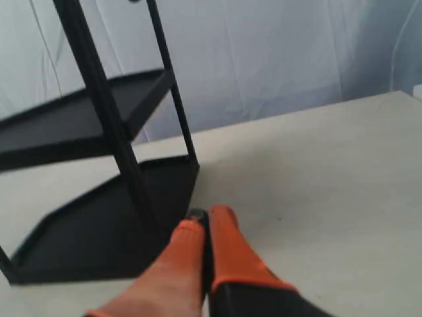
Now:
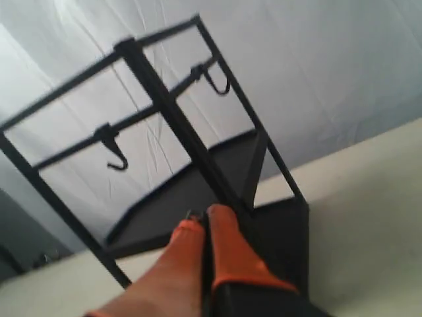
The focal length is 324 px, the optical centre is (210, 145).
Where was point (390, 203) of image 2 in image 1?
[271, 171]
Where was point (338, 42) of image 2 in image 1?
[264, 16]
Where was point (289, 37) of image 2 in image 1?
out of view
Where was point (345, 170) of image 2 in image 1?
[240, 139]
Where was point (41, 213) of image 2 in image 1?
out of view
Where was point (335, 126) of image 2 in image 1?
[242, 100]
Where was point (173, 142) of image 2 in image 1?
[72, 75]
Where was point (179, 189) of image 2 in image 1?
[59, 111]
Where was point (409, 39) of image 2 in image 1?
[325, 33]
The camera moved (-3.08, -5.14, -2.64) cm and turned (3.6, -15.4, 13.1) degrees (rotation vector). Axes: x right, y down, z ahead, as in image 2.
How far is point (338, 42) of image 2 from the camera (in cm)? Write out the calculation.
Same point in image 1: (264, 16)
Lens distortion: small
Corrected for the turn = (264, 16) rotated by (-3.6, 15.4, -13.1) degrees = (325, 11)
Shift in y = 11 - 42 = -31 px
Pixels from centre = 11 - 145 = -134 px
Depth = (focal length · move down - pixels from centre · move ahead) / shift = (324 · (-5.14) - (-134) · (-2.64)) / (-31) = (-1665.36 - 353.76) / (-31) = -2019.12 / (-31) = 65.1 cm
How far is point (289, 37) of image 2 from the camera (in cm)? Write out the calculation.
Same point in image 1: out of view, so can't triangulate
Estimated depth ≈ 66.3 cm
